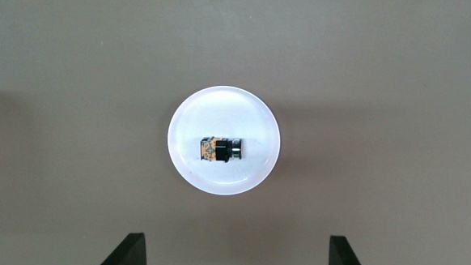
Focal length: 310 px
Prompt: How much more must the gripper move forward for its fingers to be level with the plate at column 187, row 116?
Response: About 36.4 cm.

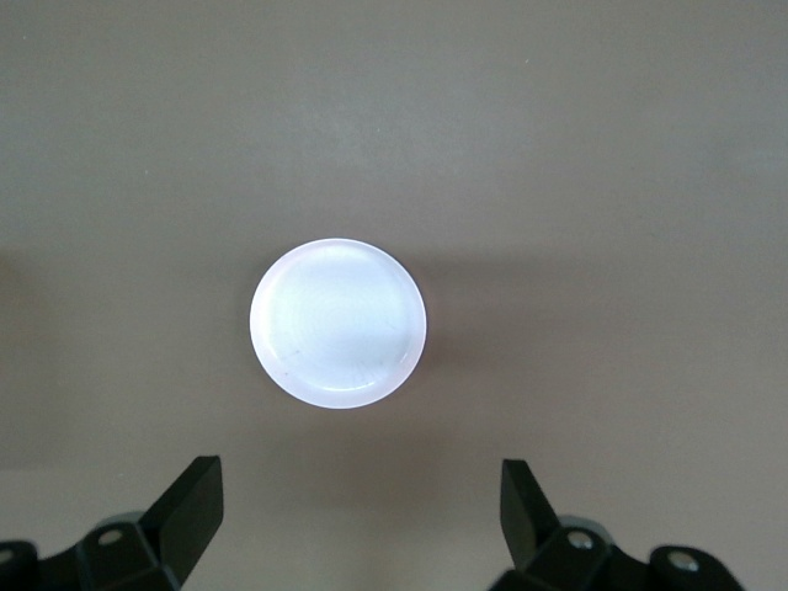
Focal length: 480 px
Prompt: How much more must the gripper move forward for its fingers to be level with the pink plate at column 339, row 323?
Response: About 35.3 cm.

